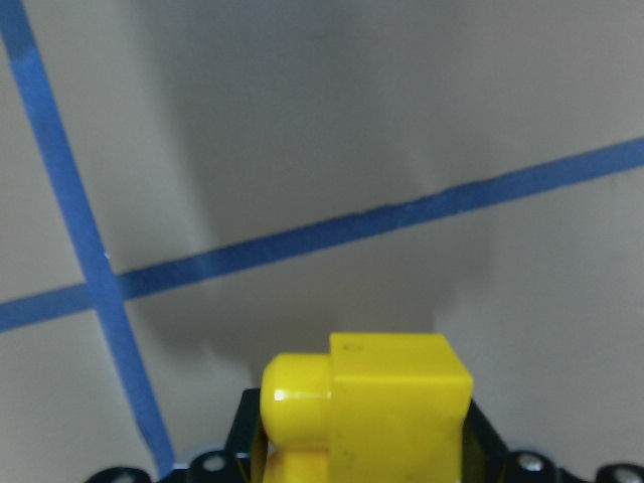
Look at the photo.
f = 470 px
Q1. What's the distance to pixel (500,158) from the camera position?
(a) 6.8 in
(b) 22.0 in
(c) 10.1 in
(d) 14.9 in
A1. a

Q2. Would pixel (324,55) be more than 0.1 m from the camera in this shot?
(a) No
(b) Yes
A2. b

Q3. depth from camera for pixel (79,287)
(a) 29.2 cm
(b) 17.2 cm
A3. b

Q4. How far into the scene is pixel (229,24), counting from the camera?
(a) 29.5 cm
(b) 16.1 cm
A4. b

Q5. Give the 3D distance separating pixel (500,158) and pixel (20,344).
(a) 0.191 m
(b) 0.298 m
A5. a

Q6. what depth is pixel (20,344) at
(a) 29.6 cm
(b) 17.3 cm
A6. b

